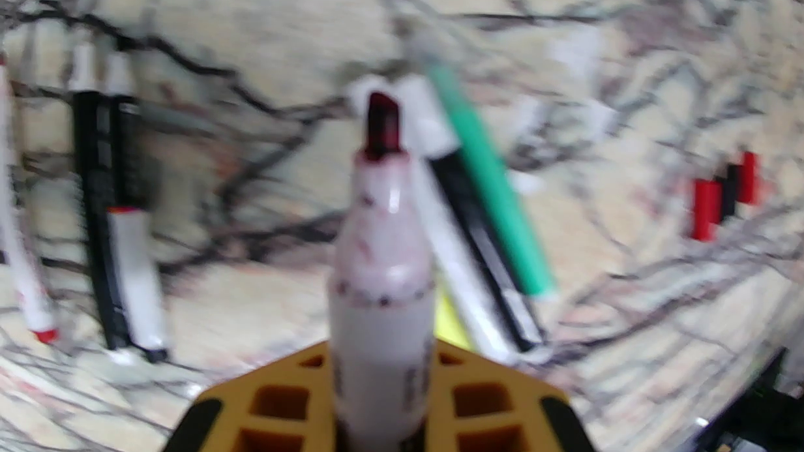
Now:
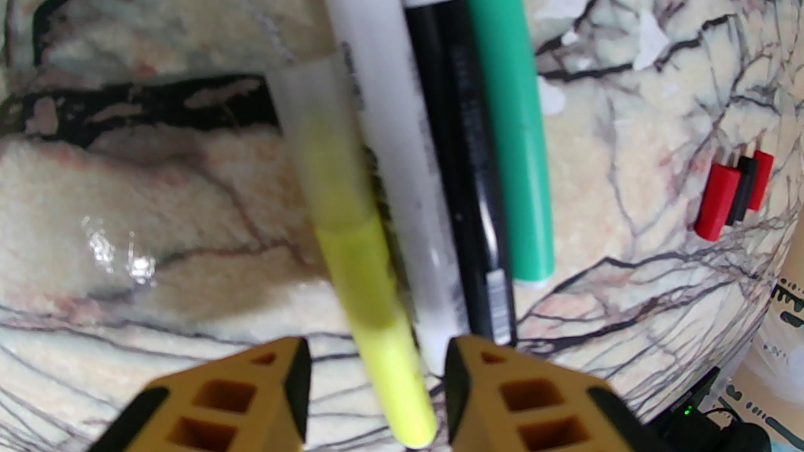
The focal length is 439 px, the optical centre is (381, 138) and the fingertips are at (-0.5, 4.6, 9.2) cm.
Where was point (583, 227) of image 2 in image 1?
[579, 256]
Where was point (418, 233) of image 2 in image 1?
[460, 278]
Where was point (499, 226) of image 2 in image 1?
[506, 265]
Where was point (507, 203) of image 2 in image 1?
[508, 252]
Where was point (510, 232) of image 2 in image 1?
[516, 268]
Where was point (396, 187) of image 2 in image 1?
[441, 254]
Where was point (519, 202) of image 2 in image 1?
[517, 249]
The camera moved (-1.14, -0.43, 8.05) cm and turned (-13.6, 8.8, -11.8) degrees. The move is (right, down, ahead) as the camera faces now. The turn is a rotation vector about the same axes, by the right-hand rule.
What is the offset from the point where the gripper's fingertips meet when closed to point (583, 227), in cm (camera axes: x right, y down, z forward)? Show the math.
In image 1: (579, 256)
Lens distortion: small
With the camera's turn undone = (579, 256) rotated by (13.6, -8.8, 11.8) degrees = (481, 174)
Disparity in x = 481 − 583 = -102 px
Pixels from centre = 481 − 381 = 100 px
Depth = (focal length × move right − pixels from centre × move ahead) ÷ disparity = (439 × (-1.14) − 100 × 8.05) ÷ (-102) = (-500.46 − 805) ÷ (-102) = -1305.46 ÷ (-102) = 12.8 cm
Right of the camera ≈ 6.6 cm
Down from the camera ≈ 2.8 cm
Offset = (right, down, depth) − fingertips = (6.6, 2.8, 12.8) − (-0.5, 4.6, 9.2) = (7.1, -1.8, 3.6) cm
Would the fingertips close on that exact spot? no
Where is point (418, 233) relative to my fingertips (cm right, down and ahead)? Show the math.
In image 1: (460, 278)
Lens distortion: too large to triangulate
Estimated depth ≈ 9.5 cm
Right of the camera = (x − centre x) × depth ÷ focal length = (418 − 381) × 9.5 ÷ 439 = 0.8 cm
Down from the camera = (y − centre y) × depth ÷ focal length = (233 − 138) × 9.5 ÷ 439 = 2.1 cm
Offset = (right, down, depth) − fingertips = (0.8, 2.1, 9.5) − (-0.5, 4.6, 9.2) = (1.3, -2.5, 0.3) cm
Would the fingertips close on that exact spot? no
